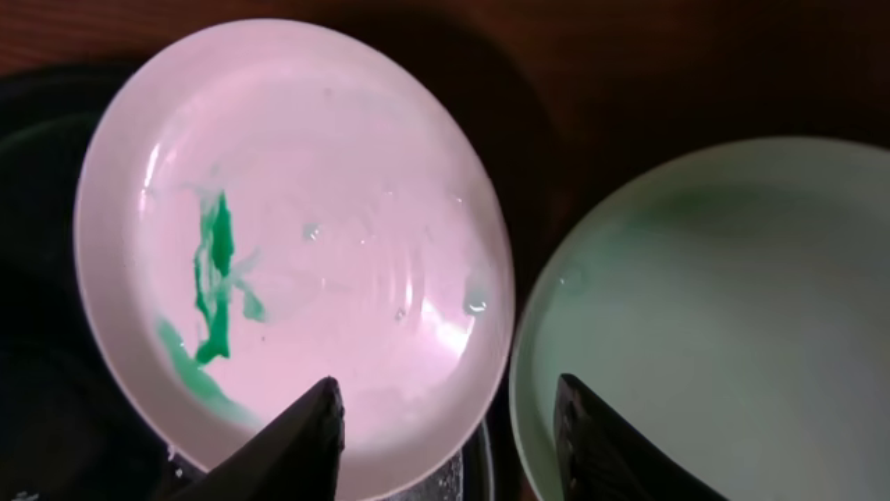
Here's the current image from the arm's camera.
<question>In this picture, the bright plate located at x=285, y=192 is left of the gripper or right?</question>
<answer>left</answer>
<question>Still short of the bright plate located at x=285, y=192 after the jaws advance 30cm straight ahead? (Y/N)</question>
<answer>N.</answer>
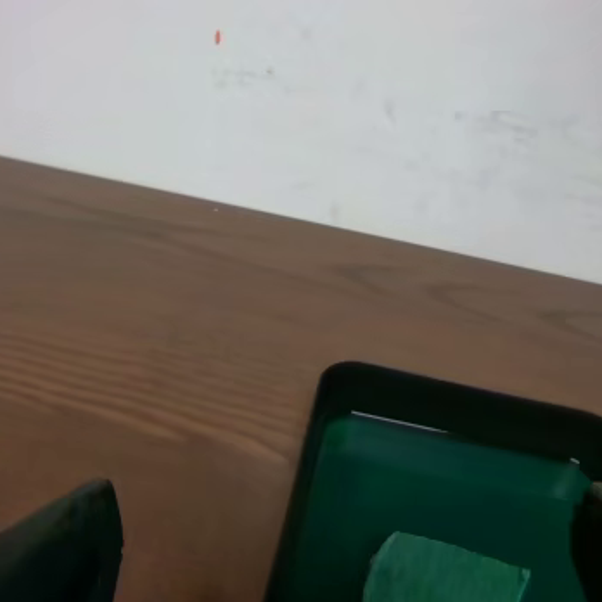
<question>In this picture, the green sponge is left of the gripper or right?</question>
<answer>right</answer>
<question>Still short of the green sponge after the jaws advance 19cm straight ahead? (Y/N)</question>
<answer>N.</answer>
